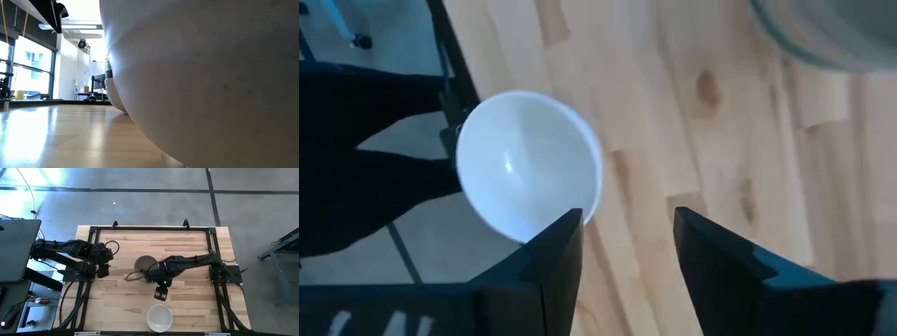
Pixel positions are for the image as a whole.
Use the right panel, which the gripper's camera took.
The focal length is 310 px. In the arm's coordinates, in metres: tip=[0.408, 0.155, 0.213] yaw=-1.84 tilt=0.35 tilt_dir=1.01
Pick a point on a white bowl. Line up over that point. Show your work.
White bowl: at (528, 177)
Spot straight below the gripper: (685, 133)
Error right in the image ≈ -0.166 m
Error up in the image ≈ -0.053 m
Image right, in the arm's axes = (cos(yaw), sin(yaw)) = (cos(-1.84), sin(-1.84)) = (-0.266, -0.964)
Image up, in the arm's axes = (-sin(yaw), cos(yaw)) = (0.964, -0.266)
Move = error right * image right + error up * image up = -0.166 * (-0.266, -0.964) + (-0.053) * (0.964, -0.266) = (-0.007, 0.174) m
New position = tip + move = (0.408, 0.155) + (-0.007, 0.174) = (0.401, 0.329) m
Length of the move = sqrt((-0.007)^2 + 0.174^2) = 0.174 m
Lined up before moving (within 0.02 m)? 0.174 >= 0.02, so no
